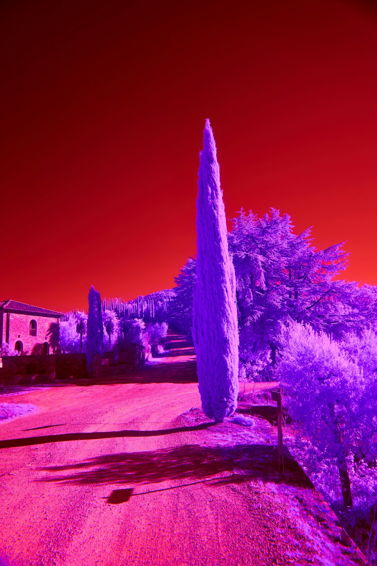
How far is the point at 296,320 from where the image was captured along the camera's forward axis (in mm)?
22688

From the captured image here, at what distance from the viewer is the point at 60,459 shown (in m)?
7.54

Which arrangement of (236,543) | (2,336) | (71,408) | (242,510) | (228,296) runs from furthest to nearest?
1. (2,336)
2. (71,408)
3. (228,296)
4. (242,510)
5. (236,543)

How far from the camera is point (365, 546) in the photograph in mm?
5629

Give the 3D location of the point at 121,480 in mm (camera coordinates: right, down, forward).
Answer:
(-1418, 4158, 6312)

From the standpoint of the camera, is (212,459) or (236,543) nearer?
(236,543)

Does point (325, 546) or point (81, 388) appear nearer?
point (325, 546)

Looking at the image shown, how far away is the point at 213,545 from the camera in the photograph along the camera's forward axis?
433cm

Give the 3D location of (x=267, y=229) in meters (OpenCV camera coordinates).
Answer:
(6.55, -4.42, 24.98)

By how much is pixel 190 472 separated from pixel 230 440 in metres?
2.51

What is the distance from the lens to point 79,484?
6148 millimetres

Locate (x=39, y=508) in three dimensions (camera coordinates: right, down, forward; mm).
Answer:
(-2672, 4019, 5355)

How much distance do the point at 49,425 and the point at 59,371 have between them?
51.4 feet

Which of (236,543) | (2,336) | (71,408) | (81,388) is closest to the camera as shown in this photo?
(236,543)

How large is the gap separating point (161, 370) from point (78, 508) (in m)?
23.7

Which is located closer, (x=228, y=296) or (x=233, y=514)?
(x=233, y=514)

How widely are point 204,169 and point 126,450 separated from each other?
10645 millimetres

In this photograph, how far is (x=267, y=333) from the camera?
22.0 m

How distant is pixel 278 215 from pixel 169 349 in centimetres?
3506

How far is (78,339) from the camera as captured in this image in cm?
4781

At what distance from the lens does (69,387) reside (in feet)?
64.9

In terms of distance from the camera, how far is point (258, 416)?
40.2ft

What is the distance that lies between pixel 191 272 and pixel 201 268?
17.0 metres
